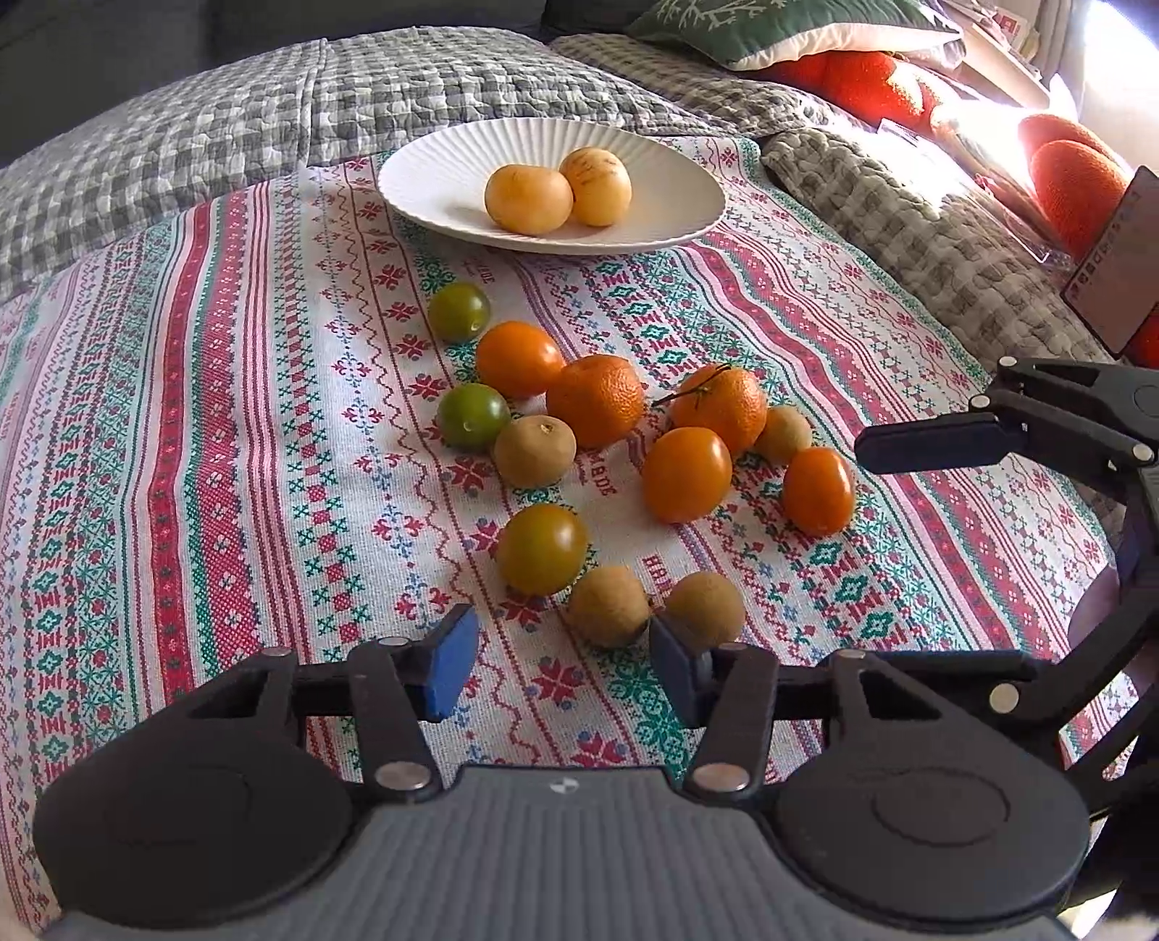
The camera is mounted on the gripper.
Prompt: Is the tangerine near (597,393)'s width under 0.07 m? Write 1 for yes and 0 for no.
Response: 1

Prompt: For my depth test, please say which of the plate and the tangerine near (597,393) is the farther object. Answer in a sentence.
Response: The more distant is the plate.

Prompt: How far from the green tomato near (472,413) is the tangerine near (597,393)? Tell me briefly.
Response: Around 0.046 m.

